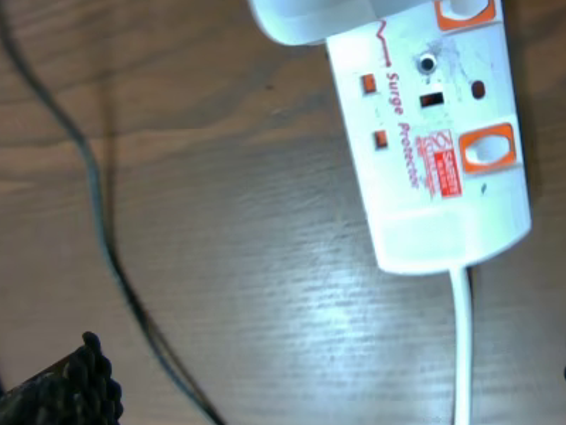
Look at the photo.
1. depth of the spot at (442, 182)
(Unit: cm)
17.4 cm
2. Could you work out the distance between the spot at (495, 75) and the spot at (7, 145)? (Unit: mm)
265 mm
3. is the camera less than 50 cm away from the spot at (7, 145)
Yes
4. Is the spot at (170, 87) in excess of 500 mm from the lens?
No
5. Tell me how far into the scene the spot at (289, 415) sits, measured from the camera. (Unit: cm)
27.5 cm
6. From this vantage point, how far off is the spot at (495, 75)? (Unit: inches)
6.3 in
